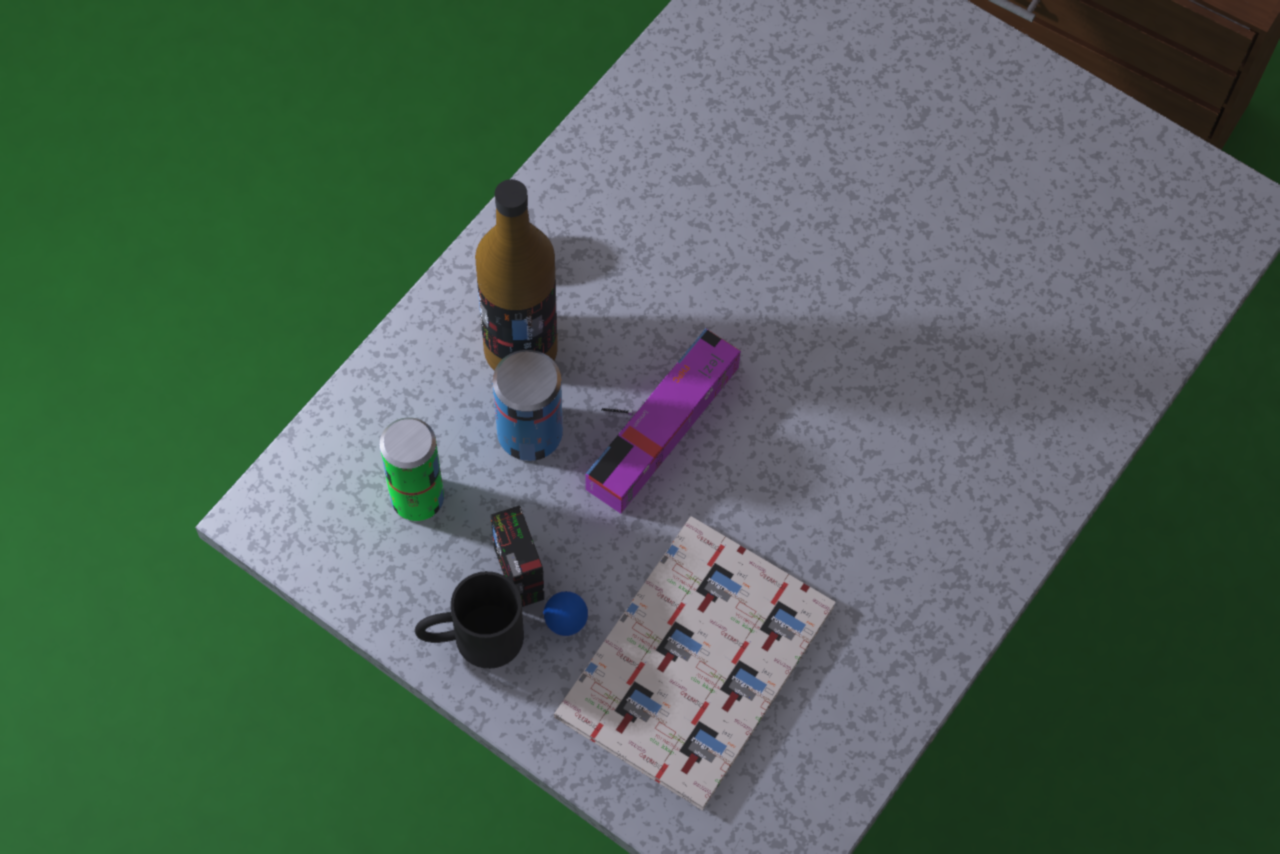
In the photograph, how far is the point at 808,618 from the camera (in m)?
2.159

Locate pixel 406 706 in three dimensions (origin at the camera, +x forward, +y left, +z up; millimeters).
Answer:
(2776, 290, -347)

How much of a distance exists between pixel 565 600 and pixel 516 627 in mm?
65

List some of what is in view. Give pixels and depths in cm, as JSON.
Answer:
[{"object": "box", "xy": [518, 554], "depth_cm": 210.5}, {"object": "can", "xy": [412, 468], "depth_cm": 209.3}]

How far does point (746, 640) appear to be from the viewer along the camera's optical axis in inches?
84.56

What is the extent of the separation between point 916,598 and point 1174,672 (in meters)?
0.762

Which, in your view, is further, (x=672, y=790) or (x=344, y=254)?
(x=344, y=254)

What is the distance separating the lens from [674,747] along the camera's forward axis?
6.891ft

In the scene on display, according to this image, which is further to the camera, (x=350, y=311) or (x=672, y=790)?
(x=350, y=311)

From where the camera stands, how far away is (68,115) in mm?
3141

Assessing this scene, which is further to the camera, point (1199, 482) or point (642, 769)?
point (1199, 482)

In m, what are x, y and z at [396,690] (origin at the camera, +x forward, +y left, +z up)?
(2.785, 0.303, -0.328)

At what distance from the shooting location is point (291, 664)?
9.177ft

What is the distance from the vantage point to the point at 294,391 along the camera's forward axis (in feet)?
9.716

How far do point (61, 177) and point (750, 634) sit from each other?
142.0cm

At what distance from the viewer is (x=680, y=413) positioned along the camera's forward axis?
222.2 cm

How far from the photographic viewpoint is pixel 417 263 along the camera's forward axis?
10.004 ft

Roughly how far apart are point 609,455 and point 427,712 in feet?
2.293
